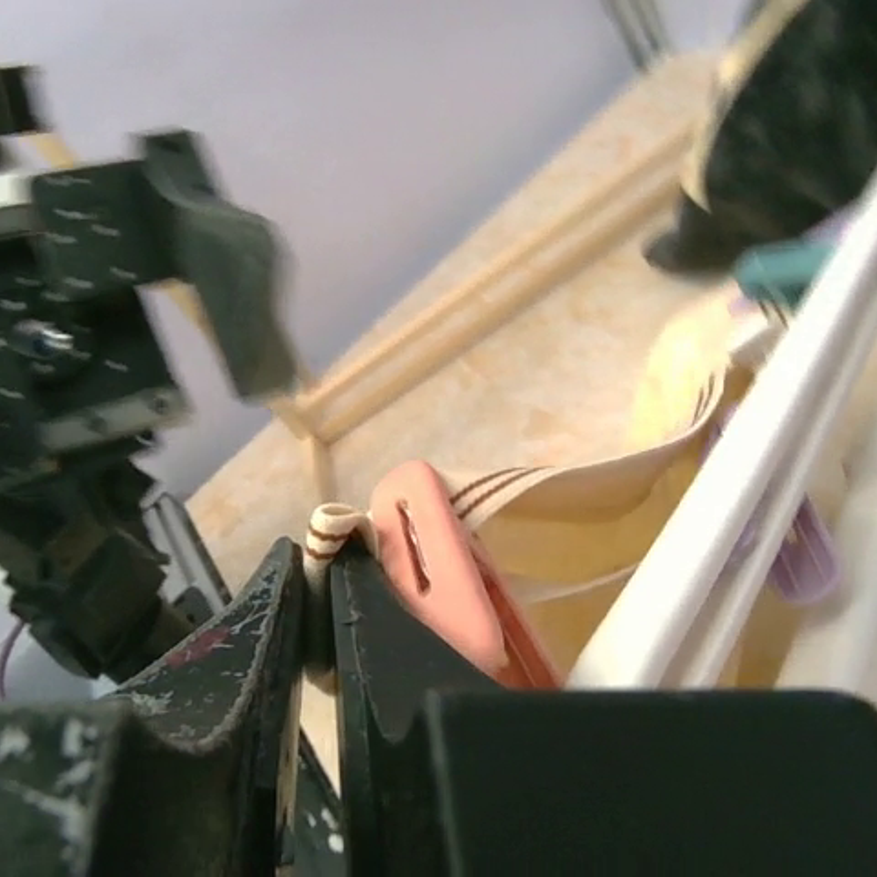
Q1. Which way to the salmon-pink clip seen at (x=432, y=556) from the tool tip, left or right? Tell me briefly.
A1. From what I can see, right.

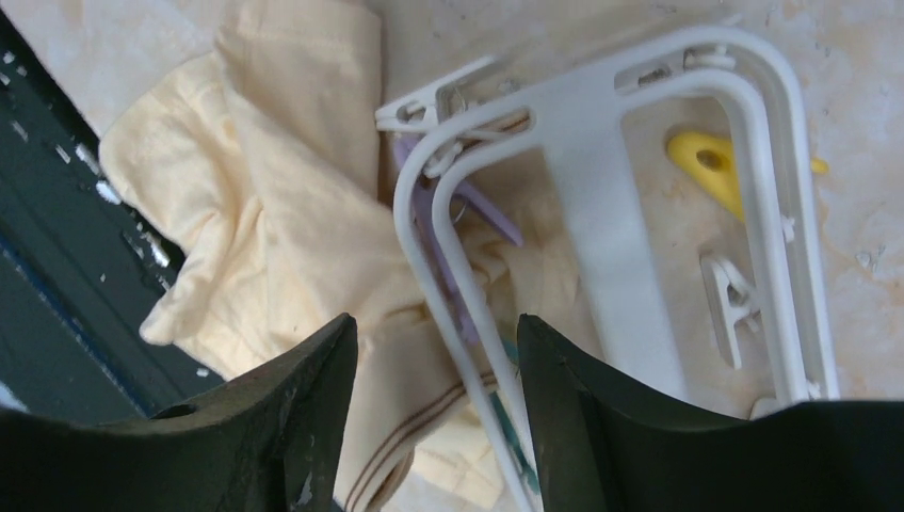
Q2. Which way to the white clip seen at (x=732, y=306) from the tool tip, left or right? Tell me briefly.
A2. From what I can see, right.

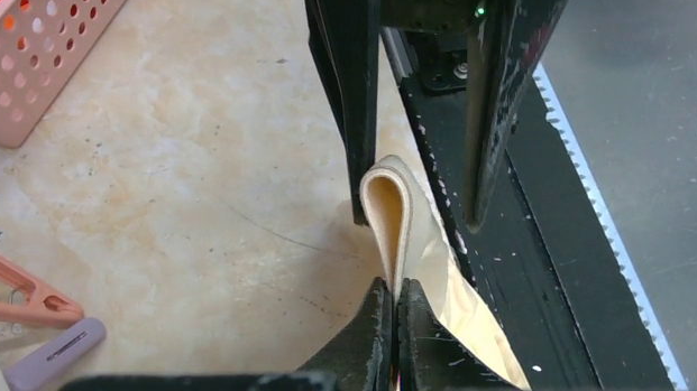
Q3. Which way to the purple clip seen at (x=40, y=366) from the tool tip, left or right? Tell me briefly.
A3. From what I can see, left.

